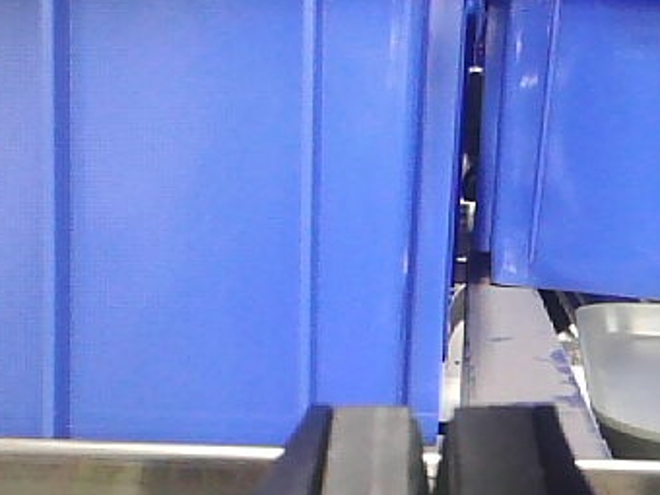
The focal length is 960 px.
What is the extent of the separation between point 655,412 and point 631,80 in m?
0.19

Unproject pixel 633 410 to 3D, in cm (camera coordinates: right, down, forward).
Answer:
(12.6, 6.8, 39.2)

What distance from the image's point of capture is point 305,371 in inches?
10.89

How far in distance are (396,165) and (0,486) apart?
134 millimetres

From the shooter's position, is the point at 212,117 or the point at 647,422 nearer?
the point at 212,117

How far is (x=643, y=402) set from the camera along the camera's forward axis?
0.40 m

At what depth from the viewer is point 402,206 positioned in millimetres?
270

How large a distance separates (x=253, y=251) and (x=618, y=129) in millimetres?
294

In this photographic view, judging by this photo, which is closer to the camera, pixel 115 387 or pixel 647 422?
pixel 115 387

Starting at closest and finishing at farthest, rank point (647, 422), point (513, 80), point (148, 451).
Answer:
point (148, 451), point (647, 422), point (513, 80)

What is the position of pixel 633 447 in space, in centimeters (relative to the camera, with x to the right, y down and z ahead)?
(10.9, 7.2, 34.1)

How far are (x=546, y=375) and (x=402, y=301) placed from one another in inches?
4.25

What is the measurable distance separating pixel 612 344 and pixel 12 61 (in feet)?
1.02

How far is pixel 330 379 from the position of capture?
279 mm

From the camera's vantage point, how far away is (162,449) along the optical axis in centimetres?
25.4

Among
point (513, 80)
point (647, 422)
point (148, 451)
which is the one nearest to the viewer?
point (148, 451)

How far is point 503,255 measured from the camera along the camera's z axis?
518 mm

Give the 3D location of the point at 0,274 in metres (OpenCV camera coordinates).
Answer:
(-0.092, 0.007, 0.282)

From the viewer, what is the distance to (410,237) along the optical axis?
0.28m

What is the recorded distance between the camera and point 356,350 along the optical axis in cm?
27.7

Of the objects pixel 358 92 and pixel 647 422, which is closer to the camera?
pixel 358 92

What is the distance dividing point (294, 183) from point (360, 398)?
0.07 m

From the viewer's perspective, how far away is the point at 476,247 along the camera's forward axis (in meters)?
0.53
